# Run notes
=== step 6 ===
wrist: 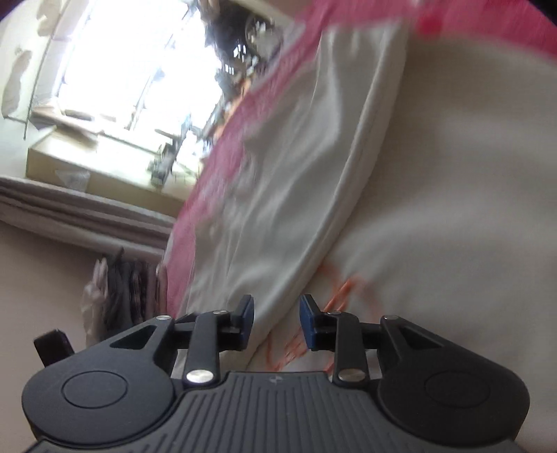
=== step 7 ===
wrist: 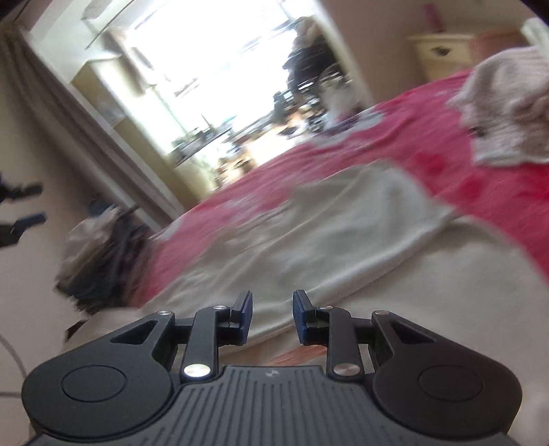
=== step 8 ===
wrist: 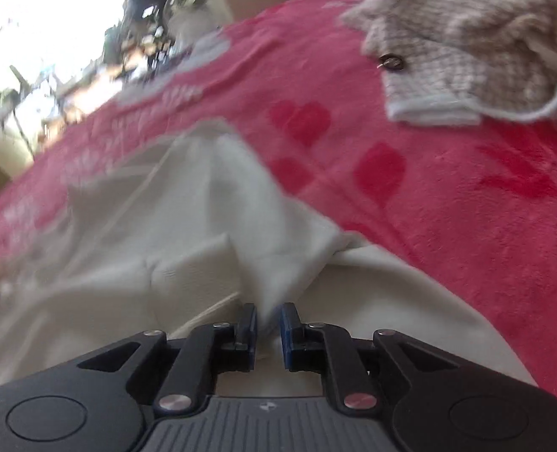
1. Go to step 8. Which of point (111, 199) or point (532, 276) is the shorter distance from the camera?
point (532, 276)
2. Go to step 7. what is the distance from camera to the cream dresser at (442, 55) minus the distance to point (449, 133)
~44 centimetres
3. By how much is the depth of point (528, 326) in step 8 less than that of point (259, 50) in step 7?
233 centimetres
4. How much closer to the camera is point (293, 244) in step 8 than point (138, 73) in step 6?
205 centimetres
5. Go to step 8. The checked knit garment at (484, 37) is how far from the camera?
~22 centimetres
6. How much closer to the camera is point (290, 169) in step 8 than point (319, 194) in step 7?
18 centimetres
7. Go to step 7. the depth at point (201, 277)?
~46 centimetres
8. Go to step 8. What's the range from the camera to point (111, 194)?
~28 centimetres
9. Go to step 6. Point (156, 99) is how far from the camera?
~251 centimetres
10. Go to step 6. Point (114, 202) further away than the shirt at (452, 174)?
yes
